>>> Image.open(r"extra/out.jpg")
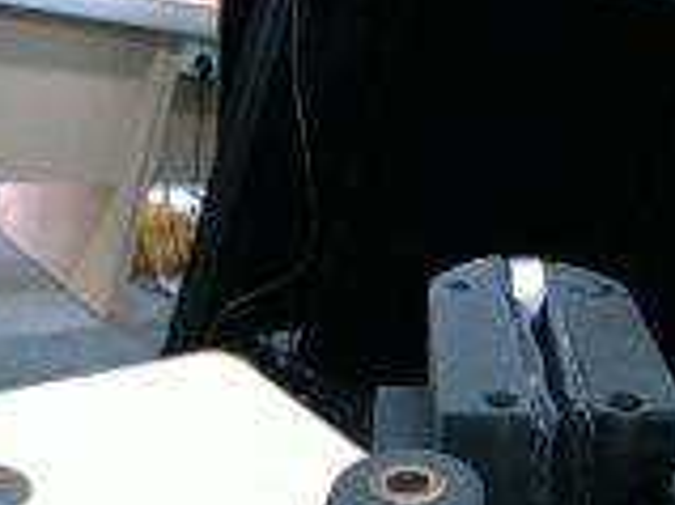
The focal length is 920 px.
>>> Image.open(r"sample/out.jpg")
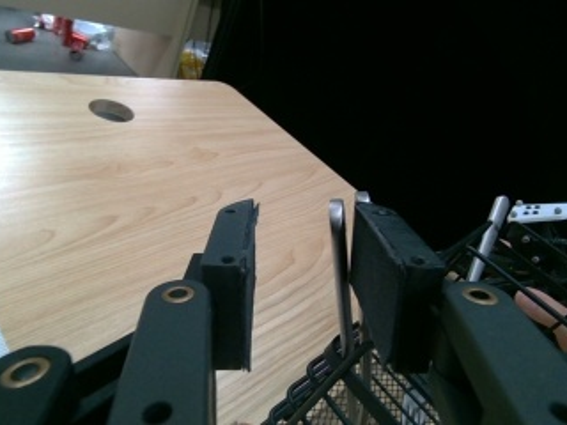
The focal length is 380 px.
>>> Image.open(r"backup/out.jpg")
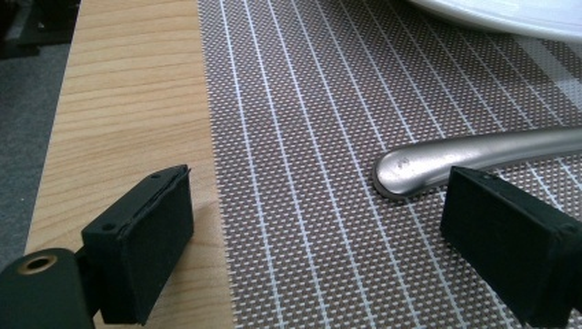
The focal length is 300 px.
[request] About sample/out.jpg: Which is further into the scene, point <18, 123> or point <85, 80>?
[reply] Point <85, 80>.
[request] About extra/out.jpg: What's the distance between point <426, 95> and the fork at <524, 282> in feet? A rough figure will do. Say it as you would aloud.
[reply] Five feet.
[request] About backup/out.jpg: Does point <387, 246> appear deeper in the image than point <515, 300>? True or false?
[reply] True.
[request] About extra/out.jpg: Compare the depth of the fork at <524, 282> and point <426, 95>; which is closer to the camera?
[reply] The fork at <524, 282>.
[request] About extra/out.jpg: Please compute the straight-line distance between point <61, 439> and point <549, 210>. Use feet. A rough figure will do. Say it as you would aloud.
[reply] Three feet.
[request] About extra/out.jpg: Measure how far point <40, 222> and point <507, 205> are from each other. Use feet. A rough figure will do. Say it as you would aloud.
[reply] Four feet.
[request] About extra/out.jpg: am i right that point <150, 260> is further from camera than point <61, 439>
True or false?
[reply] True.
